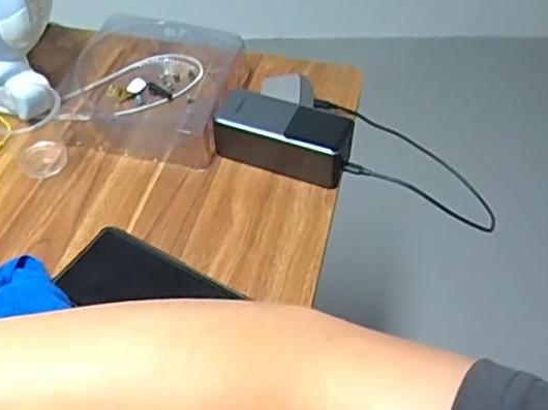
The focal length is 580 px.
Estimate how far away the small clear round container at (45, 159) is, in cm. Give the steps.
Edge pixels: (18, 159), (67, 159)
Real span ≈ 5.0 cm
Apparent span = 67 - 18 = 49 px
Depth = focal length * real span / apparent span = 580 * 5.0 / 49 = 59.2 cm
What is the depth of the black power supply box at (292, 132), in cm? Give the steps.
Edge pixels: (214, 115), (349, 156)
Real span ≈ 14.1 cm
Apparent span = sqrt((349 - 214)^2 + (156 - 115)^2) = 141 px
Depth = focal length * real span / apparent span = 580 * 14.1 / 141 = 58.0 cm
